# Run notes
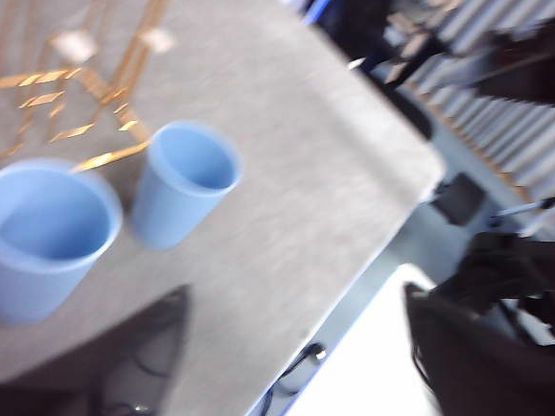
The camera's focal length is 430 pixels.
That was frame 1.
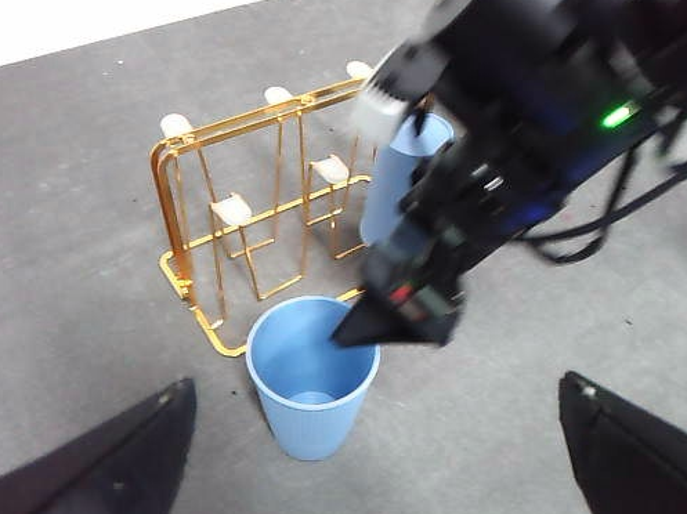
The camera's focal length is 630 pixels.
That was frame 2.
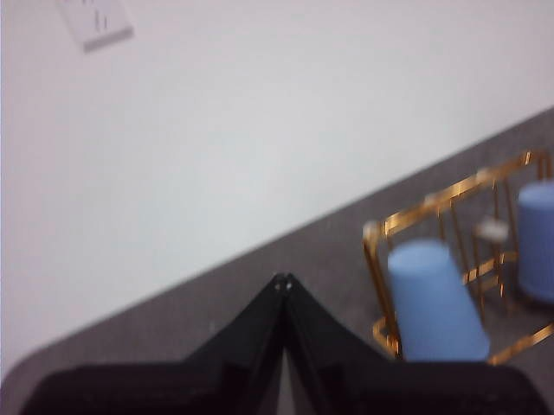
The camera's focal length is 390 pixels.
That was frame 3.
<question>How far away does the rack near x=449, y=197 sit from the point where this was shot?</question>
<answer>419 mm</answer>
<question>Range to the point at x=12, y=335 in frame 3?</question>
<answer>700 mm</answer>
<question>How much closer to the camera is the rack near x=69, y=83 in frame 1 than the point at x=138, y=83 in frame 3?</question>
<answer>149 mm</answer>
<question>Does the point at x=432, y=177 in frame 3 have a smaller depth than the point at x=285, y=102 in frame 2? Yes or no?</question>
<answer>no</answer>
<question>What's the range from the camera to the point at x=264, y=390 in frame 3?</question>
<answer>94 mm</answer>
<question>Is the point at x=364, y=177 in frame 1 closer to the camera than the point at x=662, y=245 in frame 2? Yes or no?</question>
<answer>no</answer>
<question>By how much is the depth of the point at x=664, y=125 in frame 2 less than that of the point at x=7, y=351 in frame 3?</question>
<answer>444 mm</answer>
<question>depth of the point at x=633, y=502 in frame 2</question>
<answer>99 mm</answer>
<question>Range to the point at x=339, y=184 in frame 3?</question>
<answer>849 mm</answer>
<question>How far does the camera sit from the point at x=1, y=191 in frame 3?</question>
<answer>637 mm</answer>
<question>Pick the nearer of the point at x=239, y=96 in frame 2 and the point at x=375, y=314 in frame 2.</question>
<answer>the point at x=375, y=314 in frame 2</answer>
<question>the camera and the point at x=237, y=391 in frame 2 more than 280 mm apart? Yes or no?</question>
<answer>yes</answer>
